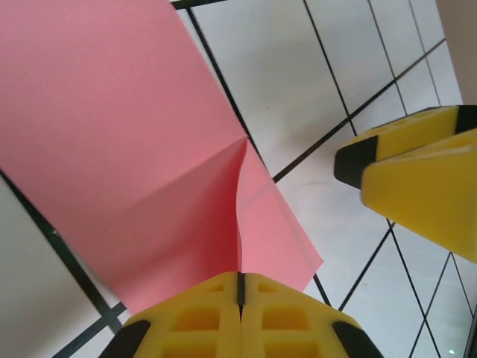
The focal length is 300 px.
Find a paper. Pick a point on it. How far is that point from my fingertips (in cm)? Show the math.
Where the fingertips would meet: pixel (241, 288), depth ≈ 9.4 cm
Paper: pixel (127, 145), depth ≈ 11.8 cm
Ahead = object depth - fingertip depth = 11.8 - 9.4 = 2.4 cm
Right of the fingertips ≈ -4.5 cm
Down from the fingertips ≈ -4.8 cm
Distance = √(ahead² + right² + down²) = √(2.4² + (-4.5)² + (-4.8)²) = 7.0 cm
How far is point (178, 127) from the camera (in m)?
0.133
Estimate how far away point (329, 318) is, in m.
0.064
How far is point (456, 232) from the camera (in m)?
0.084
